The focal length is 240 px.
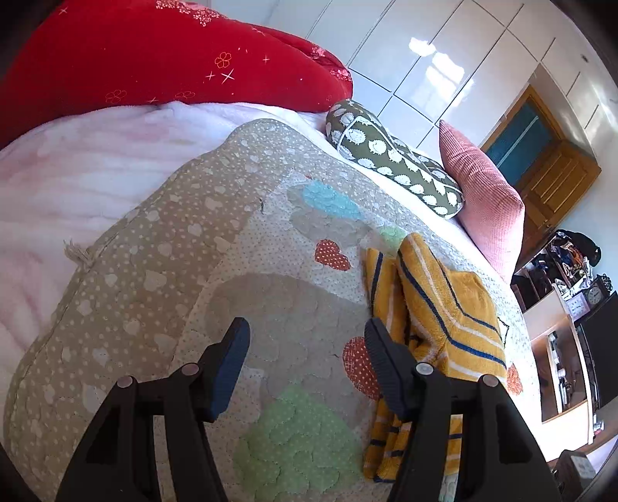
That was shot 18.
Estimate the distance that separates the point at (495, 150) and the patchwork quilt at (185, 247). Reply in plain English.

It comes to 3315 mm.

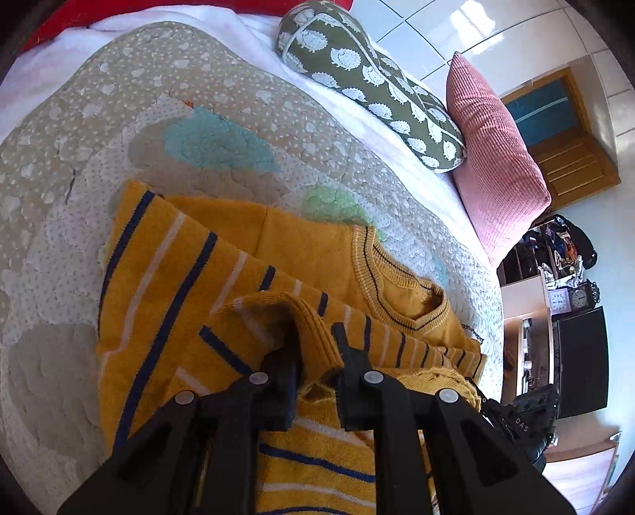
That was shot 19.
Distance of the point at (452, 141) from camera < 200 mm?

No

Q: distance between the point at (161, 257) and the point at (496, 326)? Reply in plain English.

Best guess: 617 mm.

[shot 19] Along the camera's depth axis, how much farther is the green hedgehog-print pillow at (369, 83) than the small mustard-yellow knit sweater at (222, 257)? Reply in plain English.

The green hedgehog-print pillow at (369, 83) is farther by 144 mm.

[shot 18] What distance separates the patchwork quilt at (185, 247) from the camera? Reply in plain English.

Around 171 mm.

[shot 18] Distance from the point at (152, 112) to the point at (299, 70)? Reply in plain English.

337 mm or so.

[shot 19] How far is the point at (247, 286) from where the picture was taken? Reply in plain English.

About 126 mm.

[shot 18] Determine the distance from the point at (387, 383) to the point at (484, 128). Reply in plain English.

Straight line: 2292 mm.

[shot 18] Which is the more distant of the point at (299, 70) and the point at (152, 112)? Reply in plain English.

The point at (299, 70) is the more distant one.

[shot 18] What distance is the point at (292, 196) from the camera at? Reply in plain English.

Somewhere near 283 mm.

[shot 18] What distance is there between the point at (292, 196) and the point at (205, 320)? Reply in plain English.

They're about 186 mm apart.

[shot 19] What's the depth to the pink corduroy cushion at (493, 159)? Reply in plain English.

The pink corduroy cushion at (493, 159) sits about 298 mm away.

